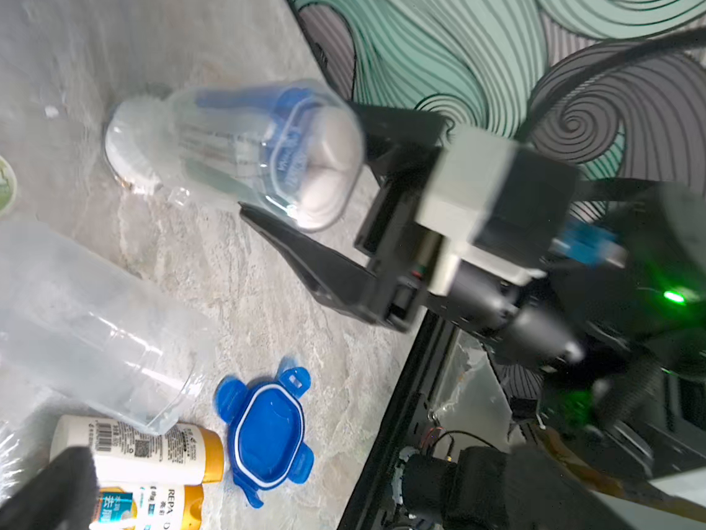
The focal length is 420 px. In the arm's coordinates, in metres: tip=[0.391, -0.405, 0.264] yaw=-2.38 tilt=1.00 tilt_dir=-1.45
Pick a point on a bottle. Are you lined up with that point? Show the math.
Bottle: pixel (143, 514)
Going straight down, the gripper lands at: (37, 386)
Gap right in the image ≈ 0.070 m
Gap up in the image ≈ -0.079 m
Image right, in the arm's axes = (cos(yaw), sin(yaw)) = (cos(-2.38), sin(-2.38)) = (-0.724, -0.690)
Image up, in the arm's axes = (-sin(yaw), cos(yaw)) = (0.690, -0.724)
Move = gap right × image right + gap up × image up = 0.070 × (-0.724, -0.690) + (-0.079) × (0.690, -0.724) = (-0.105, 0.009) m
Target = tip + move = (0.391, -0.405) + (-0.105, 0.009) = (0.286, -0.396) m
Length of the move = √((-0.105)² + 0.009²) = 0.105 m
Lined up (within 0.02 m)? 0.105 ≥ 0.02, so no
